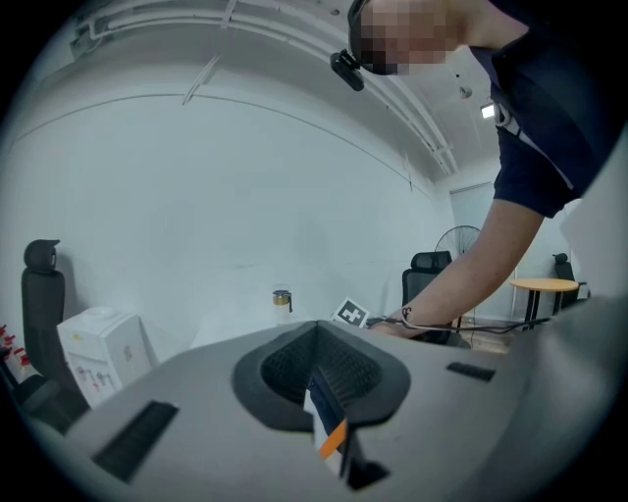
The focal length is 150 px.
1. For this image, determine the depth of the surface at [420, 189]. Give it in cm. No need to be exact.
191 centimeters
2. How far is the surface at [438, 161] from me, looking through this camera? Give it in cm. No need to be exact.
182 centimeters
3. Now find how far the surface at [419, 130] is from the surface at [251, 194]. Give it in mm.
2165 millimeters
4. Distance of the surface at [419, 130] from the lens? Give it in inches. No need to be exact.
53 inches
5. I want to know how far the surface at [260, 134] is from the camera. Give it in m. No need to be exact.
0.75 meters
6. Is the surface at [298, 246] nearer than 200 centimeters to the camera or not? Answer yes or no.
Yes
